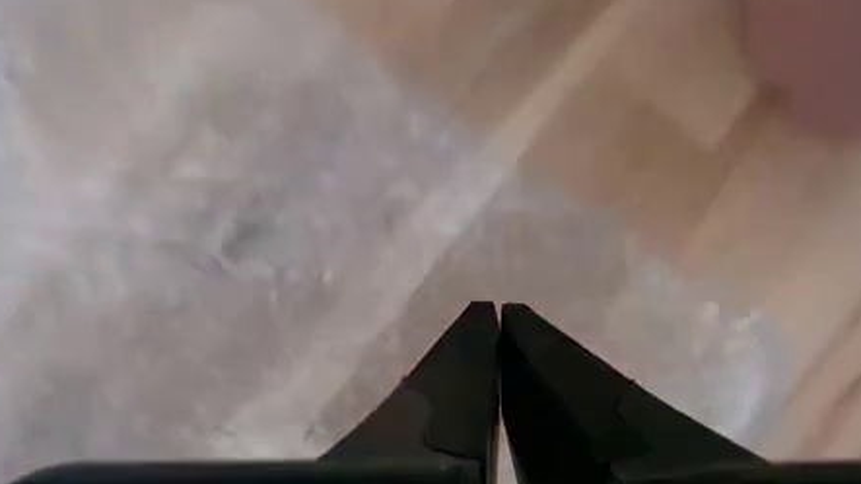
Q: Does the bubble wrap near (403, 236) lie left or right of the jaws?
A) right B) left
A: B) left
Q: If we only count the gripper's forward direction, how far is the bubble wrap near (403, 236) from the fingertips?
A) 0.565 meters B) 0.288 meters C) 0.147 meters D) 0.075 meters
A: D) 0.075 meters
